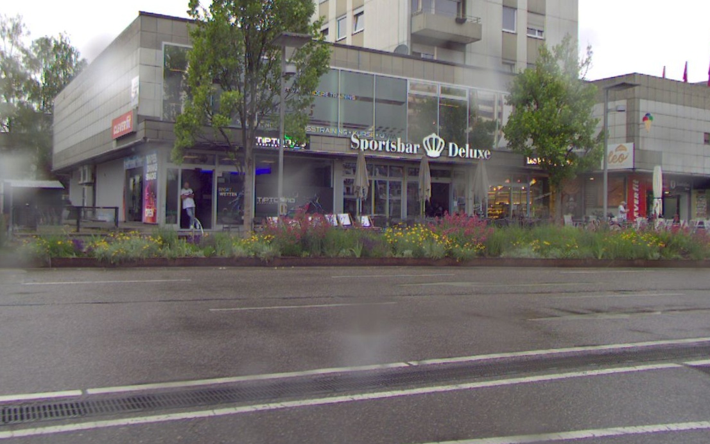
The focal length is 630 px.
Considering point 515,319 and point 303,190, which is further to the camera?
point 303,190

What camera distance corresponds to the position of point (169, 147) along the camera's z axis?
2006 centimetres

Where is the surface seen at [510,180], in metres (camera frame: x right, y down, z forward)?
(7.80, -2.09, 33.74)

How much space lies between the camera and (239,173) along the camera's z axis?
21.1m

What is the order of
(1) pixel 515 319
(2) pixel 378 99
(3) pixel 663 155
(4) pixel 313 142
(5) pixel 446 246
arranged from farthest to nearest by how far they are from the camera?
(3) pixel 663 155, (2) pixel 378 99, (4) pixel 313 142, (5) pixel 446 246, (1) pixel 515 319

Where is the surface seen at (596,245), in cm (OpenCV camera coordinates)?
(619, 56, 1769)

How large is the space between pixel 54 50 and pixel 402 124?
5097 cm

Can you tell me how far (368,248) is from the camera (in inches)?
617

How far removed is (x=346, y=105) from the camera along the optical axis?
27.5m

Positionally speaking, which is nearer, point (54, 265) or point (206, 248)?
point (54, 265)

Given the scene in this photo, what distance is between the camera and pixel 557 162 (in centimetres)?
2922

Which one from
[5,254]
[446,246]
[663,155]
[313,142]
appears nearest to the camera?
[5,254]

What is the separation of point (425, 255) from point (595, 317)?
6.92m

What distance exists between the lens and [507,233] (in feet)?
57.5

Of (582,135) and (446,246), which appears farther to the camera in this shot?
(582,135)

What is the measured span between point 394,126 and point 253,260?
637 inches

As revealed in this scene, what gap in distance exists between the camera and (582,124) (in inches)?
1142

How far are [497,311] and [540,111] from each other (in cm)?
2079

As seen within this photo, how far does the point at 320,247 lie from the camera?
15.2m

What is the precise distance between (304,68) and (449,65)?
11.6 m

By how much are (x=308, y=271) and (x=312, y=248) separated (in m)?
0.56

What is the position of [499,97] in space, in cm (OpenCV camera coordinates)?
(645, -544, 2973)

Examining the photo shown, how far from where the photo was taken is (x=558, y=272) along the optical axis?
585 inches
